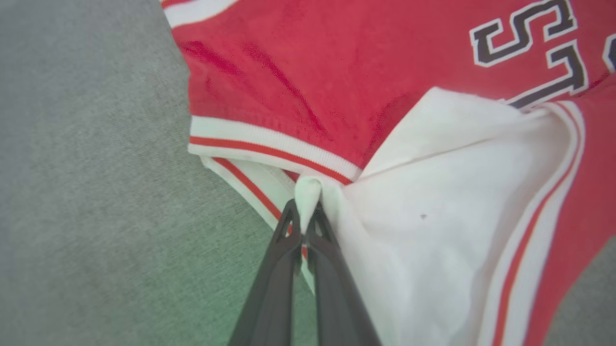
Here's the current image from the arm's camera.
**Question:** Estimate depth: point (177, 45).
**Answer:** 12 centimeters

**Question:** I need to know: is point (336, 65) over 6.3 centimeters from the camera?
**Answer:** Yes

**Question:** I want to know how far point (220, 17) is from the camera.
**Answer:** 12 centimeters

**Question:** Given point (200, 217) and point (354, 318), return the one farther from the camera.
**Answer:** Point (200, 217)

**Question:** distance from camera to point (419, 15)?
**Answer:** 12 centimeters

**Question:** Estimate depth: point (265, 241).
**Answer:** 11 centimeters

